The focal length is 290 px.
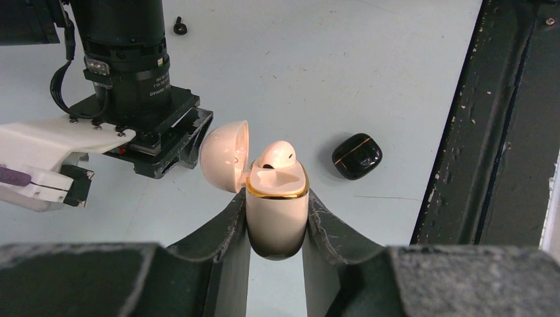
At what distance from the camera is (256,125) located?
35.3 centimetres

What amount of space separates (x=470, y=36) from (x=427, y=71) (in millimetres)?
80

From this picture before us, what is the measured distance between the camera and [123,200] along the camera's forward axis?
33.8 centimetres

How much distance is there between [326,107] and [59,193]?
0.914ft

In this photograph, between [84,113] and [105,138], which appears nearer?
[105,138]

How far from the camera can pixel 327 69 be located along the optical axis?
1.208 ft

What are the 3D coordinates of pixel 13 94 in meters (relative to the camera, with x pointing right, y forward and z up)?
(-0.366, 0.384, 0.087)

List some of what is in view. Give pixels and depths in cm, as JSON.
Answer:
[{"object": "lid", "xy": [223, 155], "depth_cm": 9.0}, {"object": "cream charging case", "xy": [277, 228], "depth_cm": 9.4}]

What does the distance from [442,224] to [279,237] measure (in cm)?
28.3

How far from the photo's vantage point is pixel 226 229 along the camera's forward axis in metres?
0.091

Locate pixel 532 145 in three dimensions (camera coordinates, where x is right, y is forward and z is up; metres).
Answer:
(0.288, 0.324, 0.015)

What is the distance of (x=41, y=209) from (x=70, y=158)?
0.109ft

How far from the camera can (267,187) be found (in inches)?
3.76

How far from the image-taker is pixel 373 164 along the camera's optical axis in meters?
0.314

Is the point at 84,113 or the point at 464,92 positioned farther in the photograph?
the point at 464,92

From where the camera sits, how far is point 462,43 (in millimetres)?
368

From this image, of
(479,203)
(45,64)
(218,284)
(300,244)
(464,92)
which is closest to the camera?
(218,284)

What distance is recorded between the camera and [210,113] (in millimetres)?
293
